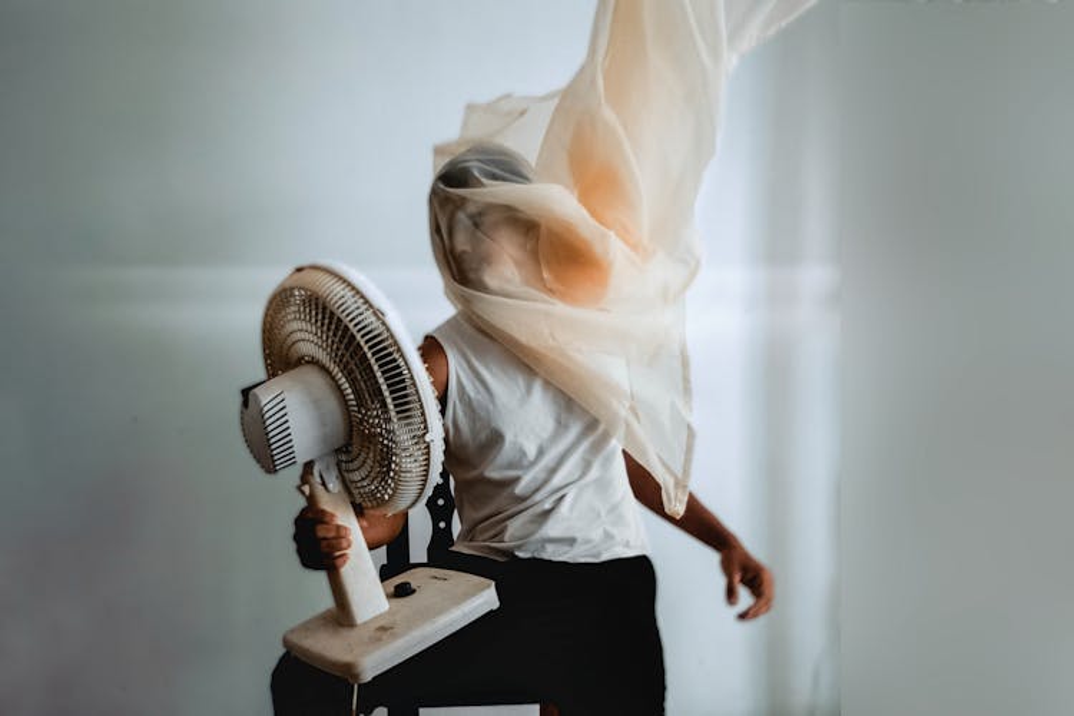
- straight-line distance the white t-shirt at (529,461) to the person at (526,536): 0.12 meters
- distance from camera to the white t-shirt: 1.57 meters
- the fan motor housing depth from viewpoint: 1.24 meters
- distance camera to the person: 1.58 meters
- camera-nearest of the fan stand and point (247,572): The fan stand
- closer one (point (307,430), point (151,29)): Point (307,430)
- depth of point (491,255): 1.53 meters
